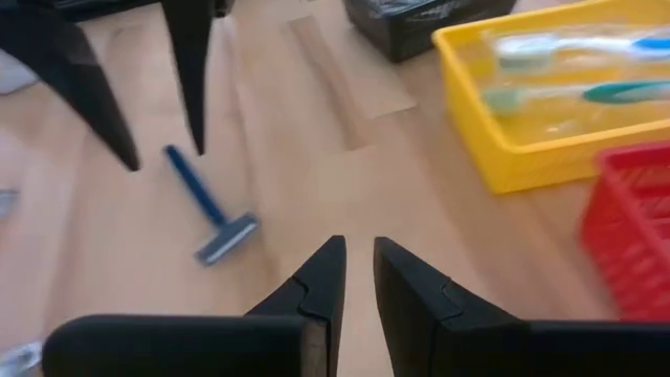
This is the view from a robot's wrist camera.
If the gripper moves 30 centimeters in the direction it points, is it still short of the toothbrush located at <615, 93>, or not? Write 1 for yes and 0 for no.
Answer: 0
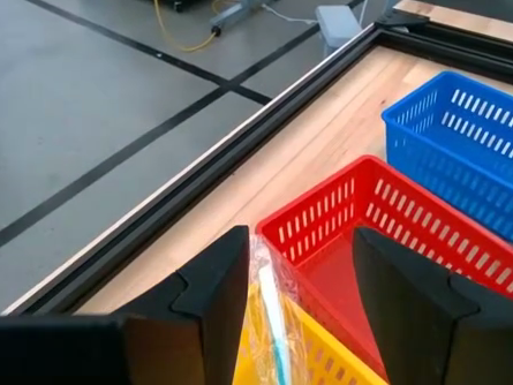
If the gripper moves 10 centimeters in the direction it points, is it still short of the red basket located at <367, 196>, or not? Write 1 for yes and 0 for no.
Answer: 1
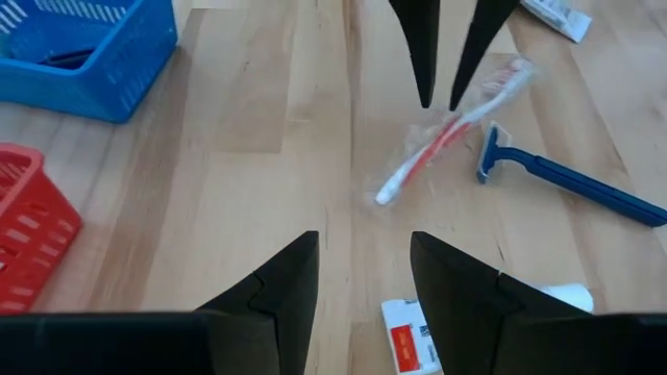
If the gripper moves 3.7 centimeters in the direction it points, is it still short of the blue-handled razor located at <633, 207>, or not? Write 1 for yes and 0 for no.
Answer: 1
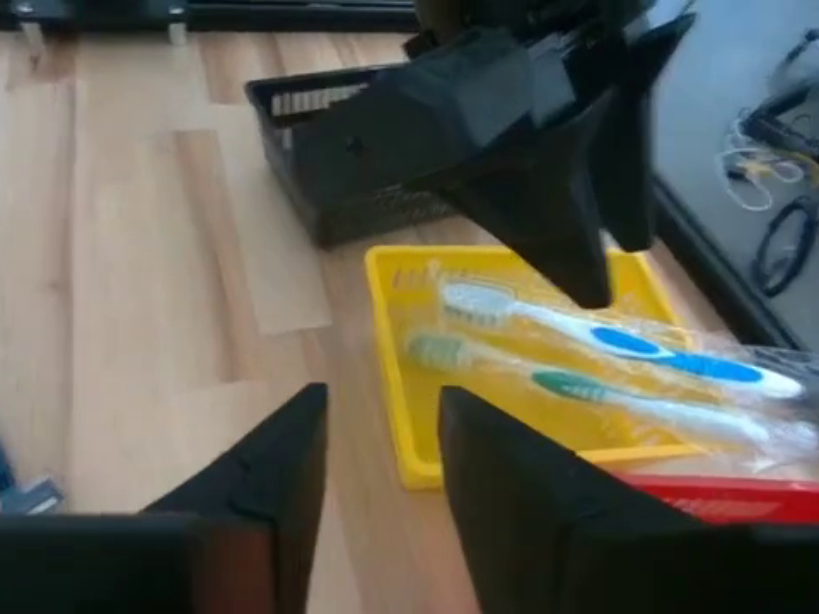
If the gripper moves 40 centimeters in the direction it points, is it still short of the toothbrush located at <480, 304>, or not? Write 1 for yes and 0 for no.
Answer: 0
